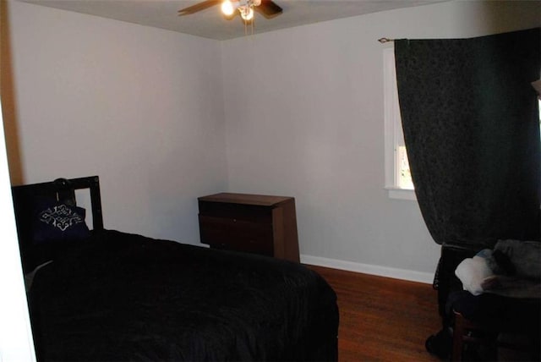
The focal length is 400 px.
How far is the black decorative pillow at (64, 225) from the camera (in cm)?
257.2
